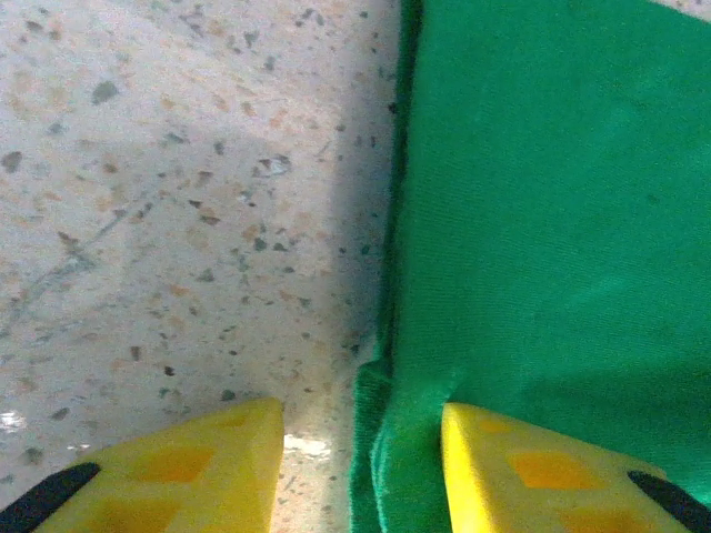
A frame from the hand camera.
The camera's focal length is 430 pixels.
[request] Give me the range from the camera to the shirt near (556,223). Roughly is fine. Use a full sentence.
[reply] The range from the camera to the shirt near (556,223) is 10 centimeters.
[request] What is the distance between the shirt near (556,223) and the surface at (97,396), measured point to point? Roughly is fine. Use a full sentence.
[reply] distance from the shirt near (556,223) to the surface at (97,396) is roughly 11 centimeters
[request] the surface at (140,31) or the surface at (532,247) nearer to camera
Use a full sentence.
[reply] Between the surface at (532,247) and the surface at (140,31), the nearer to the camera turns out to be the surface at (140,31).
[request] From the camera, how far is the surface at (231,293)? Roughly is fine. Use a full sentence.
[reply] Along the camera's viewing axis, the surface at (231,293) is 9 centimeters out.
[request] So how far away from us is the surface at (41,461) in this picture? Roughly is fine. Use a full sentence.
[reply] The z-distance from the camera to the surface at (41,461) is 8 centimeters.
